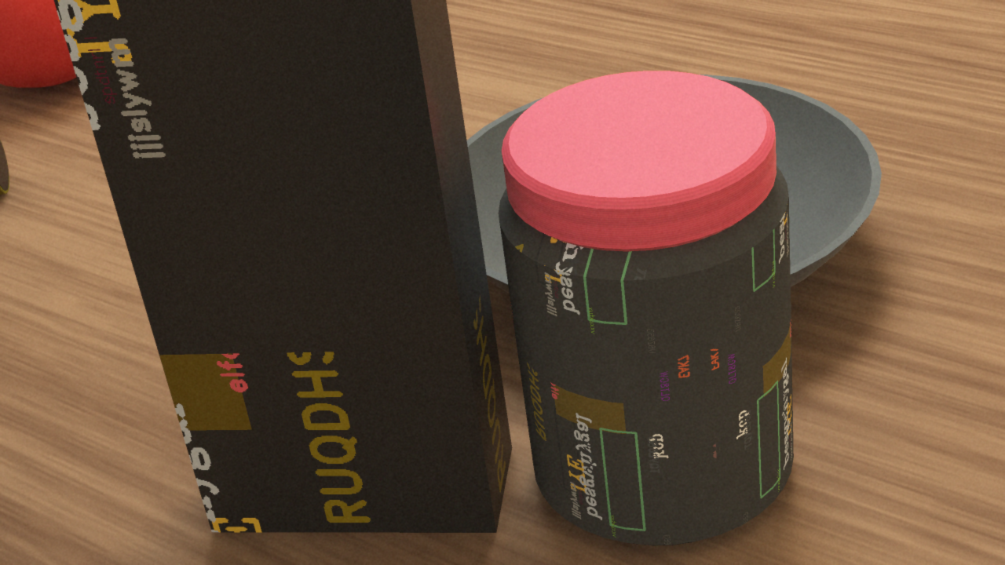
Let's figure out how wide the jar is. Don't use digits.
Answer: seven centimetres
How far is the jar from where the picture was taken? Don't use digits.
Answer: thirty-eight centimetres
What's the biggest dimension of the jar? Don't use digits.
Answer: thirteen centimetres
